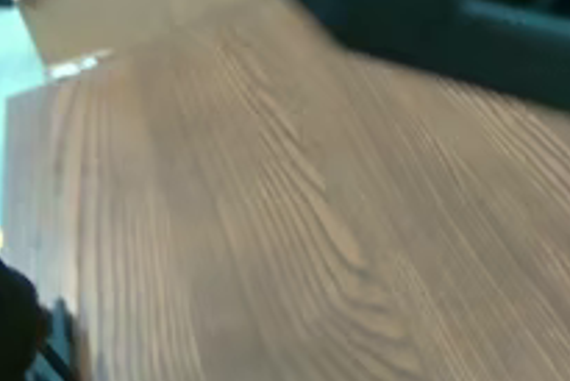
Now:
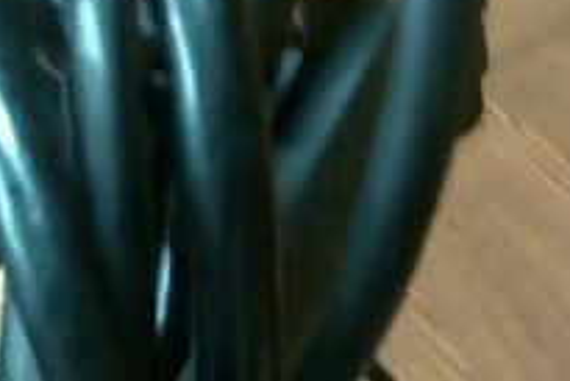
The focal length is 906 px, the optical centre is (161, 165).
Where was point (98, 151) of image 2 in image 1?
moved
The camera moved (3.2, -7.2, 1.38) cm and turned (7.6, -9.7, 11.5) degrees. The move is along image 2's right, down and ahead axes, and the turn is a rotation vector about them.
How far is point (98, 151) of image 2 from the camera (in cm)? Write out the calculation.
Same point in image 1: it moved, so can't triangulate
Estimated depth ≈ 6.9 cm
